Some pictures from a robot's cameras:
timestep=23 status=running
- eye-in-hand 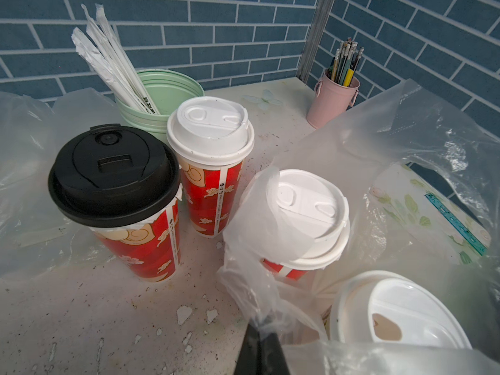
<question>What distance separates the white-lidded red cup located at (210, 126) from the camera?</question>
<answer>20.2 centimeters</answer>
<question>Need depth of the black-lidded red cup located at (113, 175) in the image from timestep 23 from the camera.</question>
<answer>15.1 centimeters</answer>
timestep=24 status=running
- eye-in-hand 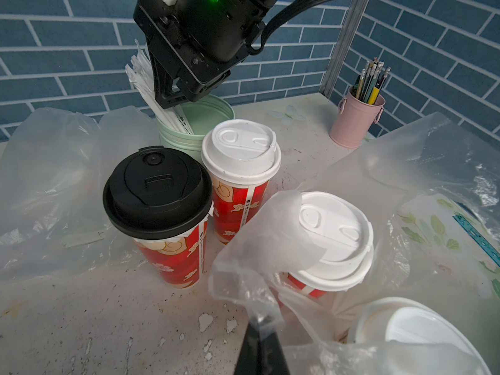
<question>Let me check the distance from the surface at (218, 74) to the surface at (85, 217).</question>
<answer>30.7 centimeters</answer>
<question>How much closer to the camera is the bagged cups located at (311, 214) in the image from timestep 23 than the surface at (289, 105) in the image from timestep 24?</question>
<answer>51.6 centimeters</answer>
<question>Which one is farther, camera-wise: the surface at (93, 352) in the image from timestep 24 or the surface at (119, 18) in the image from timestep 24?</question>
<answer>The surface at (119, 18) in the image from timestep 24</answer>
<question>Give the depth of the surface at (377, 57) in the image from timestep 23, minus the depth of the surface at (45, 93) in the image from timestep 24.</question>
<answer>15.9 centimeters</answer>
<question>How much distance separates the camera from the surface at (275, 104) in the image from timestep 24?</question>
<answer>65.2 centimeters</answer>
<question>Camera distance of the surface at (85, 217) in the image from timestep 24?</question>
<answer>34.4 centimeters</answer>
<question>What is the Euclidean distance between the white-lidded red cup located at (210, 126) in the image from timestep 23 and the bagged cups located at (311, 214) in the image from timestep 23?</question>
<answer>12.2 centimeters</answer>
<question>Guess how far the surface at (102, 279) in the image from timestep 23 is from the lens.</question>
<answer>27.3 centimeters</answer>
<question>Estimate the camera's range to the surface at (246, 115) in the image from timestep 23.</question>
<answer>21.4 centimeters</answer>
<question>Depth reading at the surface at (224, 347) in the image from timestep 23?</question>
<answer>24.7 centimeters</answer>
